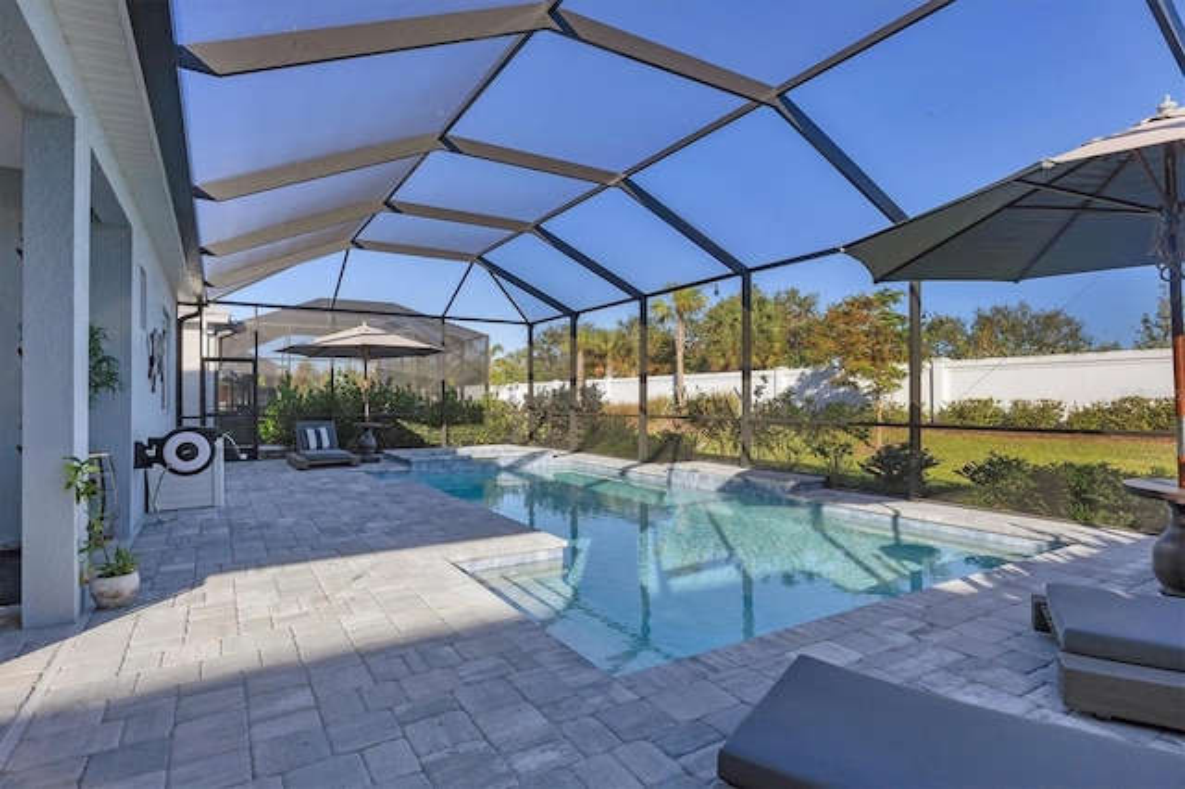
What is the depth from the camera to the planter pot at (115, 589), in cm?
359.6
